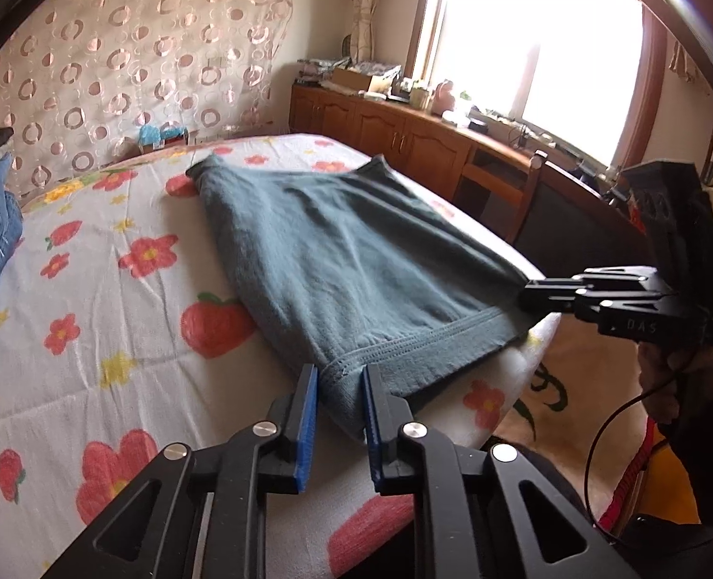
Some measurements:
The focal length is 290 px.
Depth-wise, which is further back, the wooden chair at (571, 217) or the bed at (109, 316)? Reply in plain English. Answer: That's the wooden chair.
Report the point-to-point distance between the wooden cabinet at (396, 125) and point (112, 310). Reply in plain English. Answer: Straight line: 1.48 m.
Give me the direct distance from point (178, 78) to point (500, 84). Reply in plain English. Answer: About 1.85 m.
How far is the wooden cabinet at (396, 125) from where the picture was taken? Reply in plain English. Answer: That's 1.31 m.
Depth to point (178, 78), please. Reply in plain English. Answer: The depth is 1.18 m.
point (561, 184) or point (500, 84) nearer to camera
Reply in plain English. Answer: Pretty sure it's point (561, 184).
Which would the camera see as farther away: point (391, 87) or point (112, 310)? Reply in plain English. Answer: Point (391, 87) lies farther out.
